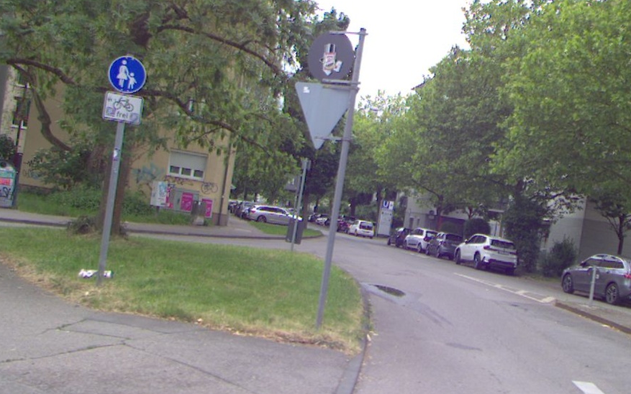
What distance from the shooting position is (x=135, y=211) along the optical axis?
31768 millimetres

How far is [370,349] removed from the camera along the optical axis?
8.47 meters

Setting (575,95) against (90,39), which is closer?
(90,39)

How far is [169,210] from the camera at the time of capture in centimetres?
3155

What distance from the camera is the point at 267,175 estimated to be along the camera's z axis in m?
19.6

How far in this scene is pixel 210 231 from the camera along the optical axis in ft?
106

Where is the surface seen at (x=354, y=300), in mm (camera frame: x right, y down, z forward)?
(714, 1785, 12699)

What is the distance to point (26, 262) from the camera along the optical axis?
11071 millimetres

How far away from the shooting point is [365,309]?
11.8m

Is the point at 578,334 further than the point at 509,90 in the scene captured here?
No

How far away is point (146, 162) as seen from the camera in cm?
3654

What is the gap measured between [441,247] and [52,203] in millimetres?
19854

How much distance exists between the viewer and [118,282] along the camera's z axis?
31.9ft

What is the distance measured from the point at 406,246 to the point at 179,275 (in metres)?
36.2

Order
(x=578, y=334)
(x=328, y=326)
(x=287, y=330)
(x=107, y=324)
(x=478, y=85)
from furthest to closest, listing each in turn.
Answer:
(x=478, y=85) > (x=578, y=334) > (x=328, y=326) > (x=287, y=330) > (x=107, y=324)

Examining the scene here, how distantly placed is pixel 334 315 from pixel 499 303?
8.09 meters

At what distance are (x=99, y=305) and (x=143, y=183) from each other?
95.5ft

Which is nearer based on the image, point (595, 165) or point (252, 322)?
point (252, 322)

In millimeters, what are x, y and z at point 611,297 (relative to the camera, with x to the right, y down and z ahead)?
(9287, 3019, 21211)

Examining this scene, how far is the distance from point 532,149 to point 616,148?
330 cm

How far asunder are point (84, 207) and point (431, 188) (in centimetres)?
2369

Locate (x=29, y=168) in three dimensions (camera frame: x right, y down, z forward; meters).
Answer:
(-13.41, -1.25, 35.72)

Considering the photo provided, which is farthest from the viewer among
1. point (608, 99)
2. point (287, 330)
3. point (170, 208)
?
point (170, 208)
